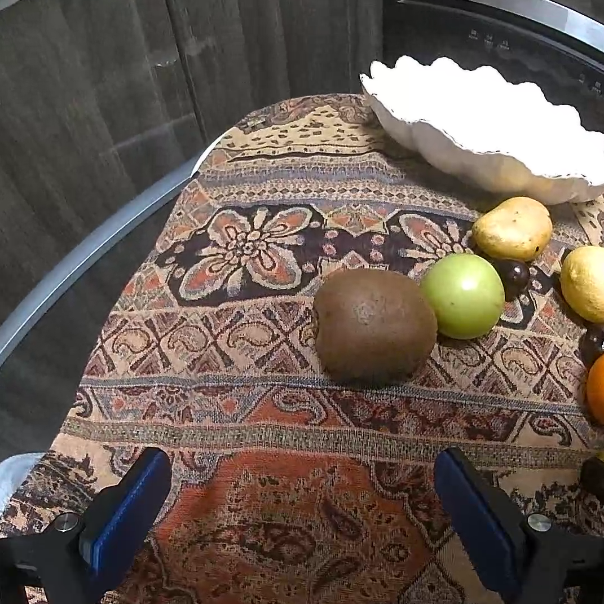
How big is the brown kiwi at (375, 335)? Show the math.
Actual size ≈ 5.7 cm
Edge pixels: (373, 269), (378, 385)
Size in pixels = √((378 - 373)² + (385 - 269)²) = 116 px
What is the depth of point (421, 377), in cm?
18.3
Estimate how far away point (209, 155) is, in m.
0.30
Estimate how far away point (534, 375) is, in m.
0.18
